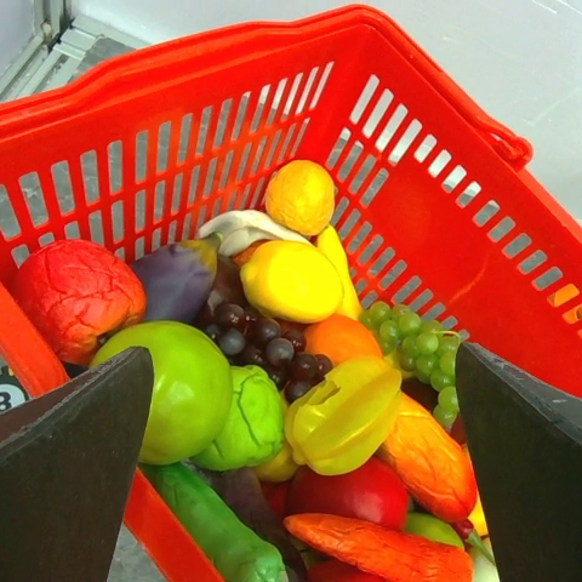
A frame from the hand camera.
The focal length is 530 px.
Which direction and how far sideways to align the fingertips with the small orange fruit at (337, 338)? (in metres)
Right by 0.026 m
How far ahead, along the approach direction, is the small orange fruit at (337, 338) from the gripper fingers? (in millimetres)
157 mm
